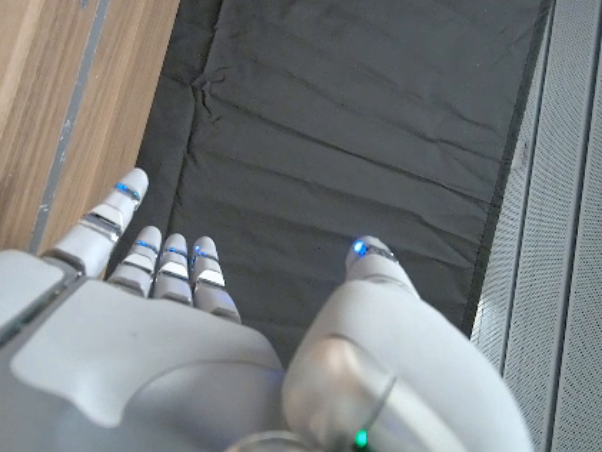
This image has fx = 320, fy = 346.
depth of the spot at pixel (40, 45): 0.156 meters
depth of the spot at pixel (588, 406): 1.302 meters
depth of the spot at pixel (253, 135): 0.643 meters
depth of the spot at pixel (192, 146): 0.582 meters
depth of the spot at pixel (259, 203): 0.648 meters
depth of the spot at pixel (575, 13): 1.581 meters
